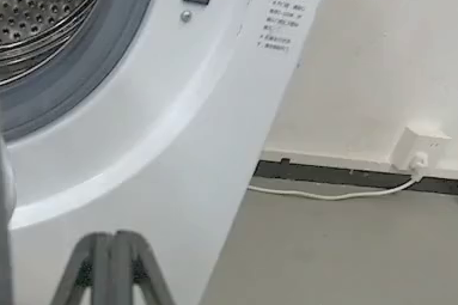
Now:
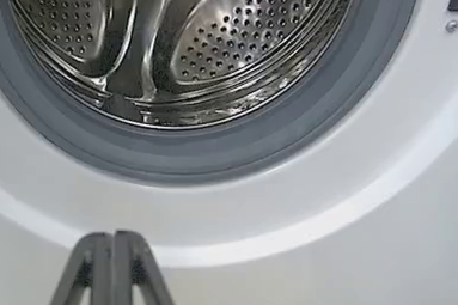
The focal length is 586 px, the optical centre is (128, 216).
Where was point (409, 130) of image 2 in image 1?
[150, 112]
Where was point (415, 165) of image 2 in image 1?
[154, 146]
